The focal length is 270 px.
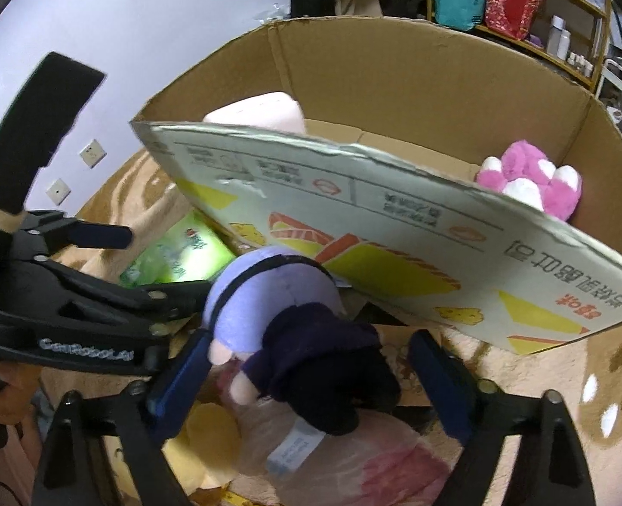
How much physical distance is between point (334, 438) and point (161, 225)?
212mm

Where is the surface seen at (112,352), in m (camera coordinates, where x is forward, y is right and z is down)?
(0.069, -0.070, 0.034)

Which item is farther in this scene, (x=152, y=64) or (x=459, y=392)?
(x=152, y=64)

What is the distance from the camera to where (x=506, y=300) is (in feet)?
0.260

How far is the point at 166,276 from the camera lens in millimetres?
144

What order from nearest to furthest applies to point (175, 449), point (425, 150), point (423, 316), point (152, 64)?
point (175, 449)
point (423, 316)
point (425, 150)
point (152, 64)

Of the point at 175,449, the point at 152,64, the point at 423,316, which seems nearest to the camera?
the point at 175,449

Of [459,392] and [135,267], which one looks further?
[135,267]

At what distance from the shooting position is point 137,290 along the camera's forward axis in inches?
3.73

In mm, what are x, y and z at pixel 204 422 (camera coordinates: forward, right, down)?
(94, -48, 75)

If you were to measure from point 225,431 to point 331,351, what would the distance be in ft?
0.225

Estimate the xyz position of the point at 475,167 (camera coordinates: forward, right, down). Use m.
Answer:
(0.181, 0.135, -0.071)

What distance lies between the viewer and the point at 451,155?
0.189 metres

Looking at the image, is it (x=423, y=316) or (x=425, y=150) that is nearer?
(x=423, y=316)

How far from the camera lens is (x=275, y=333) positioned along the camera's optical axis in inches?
3.60

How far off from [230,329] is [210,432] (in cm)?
5.2

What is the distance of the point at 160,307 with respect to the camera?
0.098m

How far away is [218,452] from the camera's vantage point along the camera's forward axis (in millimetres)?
90

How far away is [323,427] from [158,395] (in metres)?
0.051

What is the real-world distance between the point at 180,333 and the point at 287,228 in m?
0.105

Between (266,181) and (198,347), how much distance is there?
0.066 m

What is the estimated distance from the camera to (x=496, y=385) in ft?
0.210

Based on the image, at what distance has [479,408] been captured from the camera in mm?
58
